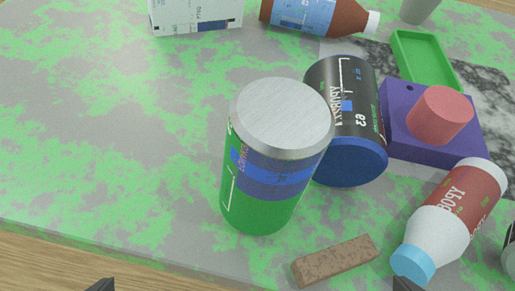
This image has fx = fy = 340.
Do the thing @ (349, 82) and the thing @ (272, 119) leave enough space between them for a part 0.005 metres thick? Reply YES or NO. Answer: YES
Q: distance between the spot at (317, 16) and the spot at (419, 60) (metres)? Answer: 0.153 metres
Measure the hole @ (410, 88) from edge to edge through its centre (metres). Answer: 0.009 metres
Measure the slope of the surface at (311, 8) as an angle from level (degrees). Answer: 57 deg
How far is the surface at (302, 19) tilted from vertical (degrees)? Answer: 1 deg
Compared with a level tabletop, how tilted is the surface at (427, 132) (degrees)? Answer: 90 deg
